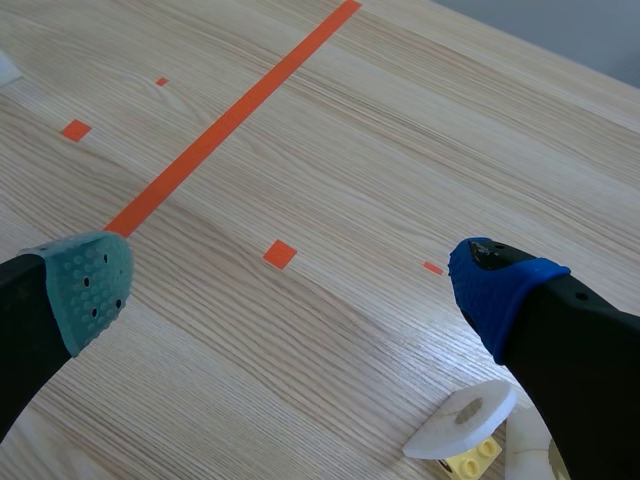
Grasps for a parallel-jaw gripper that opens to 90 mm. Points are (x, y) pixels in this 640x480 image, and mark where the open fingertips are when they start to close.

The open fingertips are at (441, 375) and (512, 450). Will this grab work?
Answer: Yes

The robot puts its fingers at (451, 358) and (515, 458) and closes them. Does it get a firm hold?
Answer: Yes

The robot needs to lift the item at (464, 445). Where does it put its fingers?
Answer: [[410, 478], [519, 365]]

